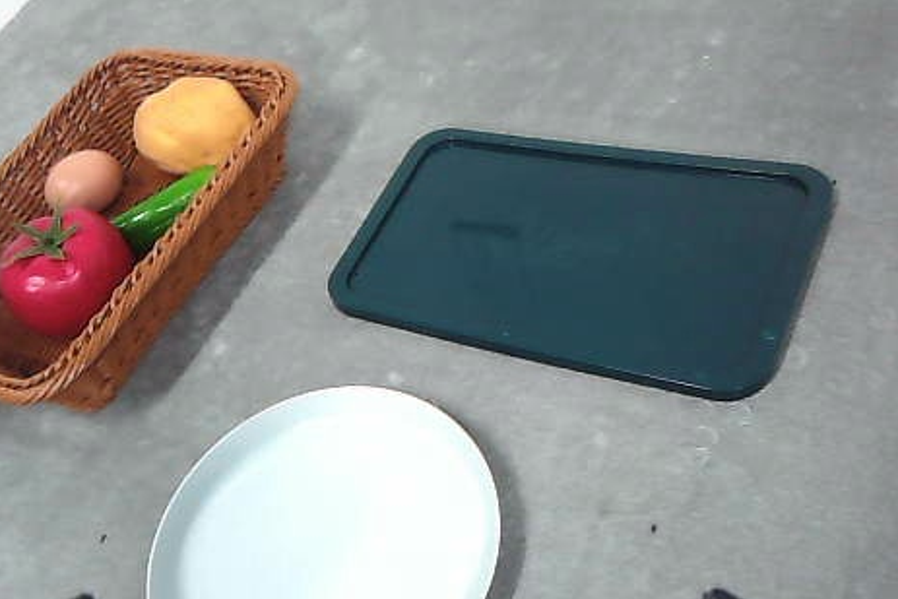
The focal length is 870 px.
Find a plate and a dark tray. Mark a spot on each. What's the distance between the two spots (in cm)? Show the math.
Plate: at (324, 555), depth ≈ 44.7 cm
Dark tray: at (590, 256), depth ≈ 51.1 cm
Offset in the image plane ≈ 22.2 cm
Depth offset = 51.1 - 44.7 = 6.4 cm
Straight-line distance = sqrt(offset in the image plane^2 + depth offset^2) = sqrt(22.2^2 + 6.4^2) = 23.1 cm
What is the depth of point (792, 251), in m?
0.473
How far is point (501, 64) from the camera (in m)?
0.639
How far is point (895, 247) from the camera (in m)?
0.463
